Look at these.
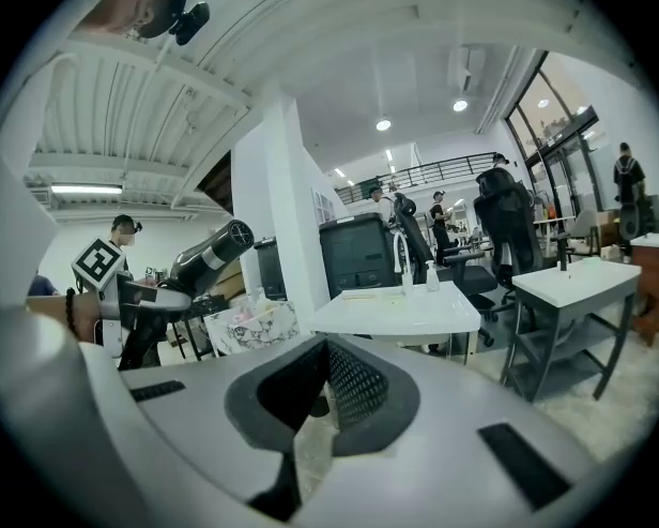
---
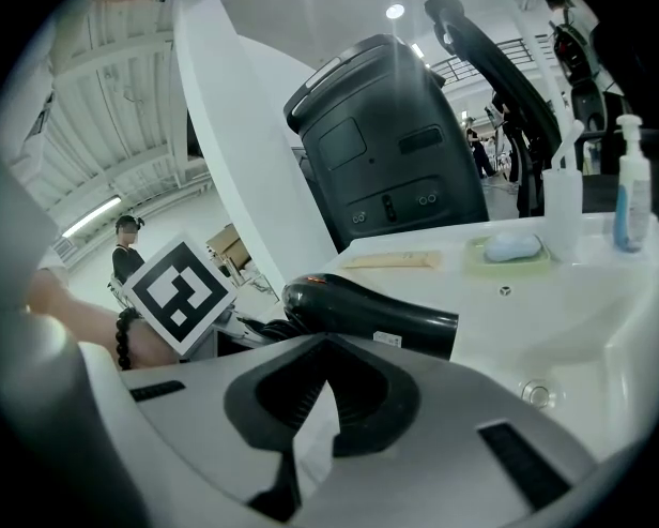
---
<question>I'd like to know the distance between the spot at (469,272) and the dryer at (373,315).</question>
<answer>18.1 cm</answer>
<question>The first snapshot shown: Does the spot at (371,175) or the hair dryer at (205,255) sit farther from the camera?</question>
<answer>the spot at (371,175)</answer>
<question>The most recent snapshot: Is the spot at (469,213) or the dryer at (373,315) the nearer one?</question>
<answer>the dryer at (373,315)</answer>
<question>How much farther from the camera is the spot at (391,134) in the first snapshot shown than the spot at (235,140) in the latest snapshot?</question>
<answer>414.7 cm</answer>
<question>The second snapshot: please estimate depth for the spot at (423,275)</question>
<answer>24.6 cm</answer>
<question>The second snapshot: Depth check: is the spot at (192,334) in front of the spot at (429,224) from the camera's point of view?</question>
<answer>yes</answer>
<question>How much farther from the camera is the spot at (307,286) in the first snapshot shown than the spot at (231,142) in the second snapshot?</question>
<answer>70.6 cm</answer>
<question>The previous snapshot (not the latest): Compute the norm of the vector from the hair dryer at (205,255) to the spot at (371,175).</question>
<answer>700.2 cm</answer>
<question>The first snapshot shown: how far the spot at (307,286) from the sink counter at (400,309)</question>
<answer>60.0 cm</answer>
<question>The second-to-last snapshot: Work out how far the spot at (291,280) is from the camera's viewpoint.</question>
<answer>112.5 cm</answer>
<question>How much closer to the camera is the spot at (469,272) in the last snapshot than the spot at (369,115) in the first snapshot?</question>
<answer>335.2 cm</answer>
